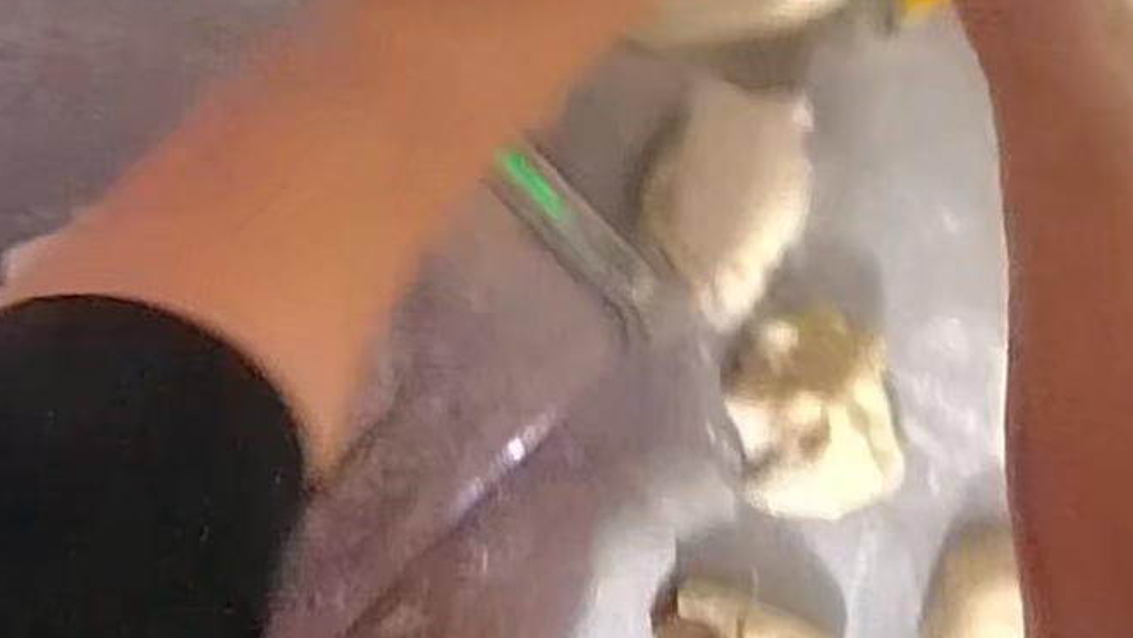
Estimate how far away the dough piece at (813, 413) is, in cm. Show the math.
Endpoints: (813, 307), (813, 520)
Actual size ≈ 10.5 cm
Apparent size = 520 - 307 = 213 px
Focal length ≈ 1030 px
Depth = focal length · actual size / apparent size = 1030 · 10.5 / 213 = 50.8 cm
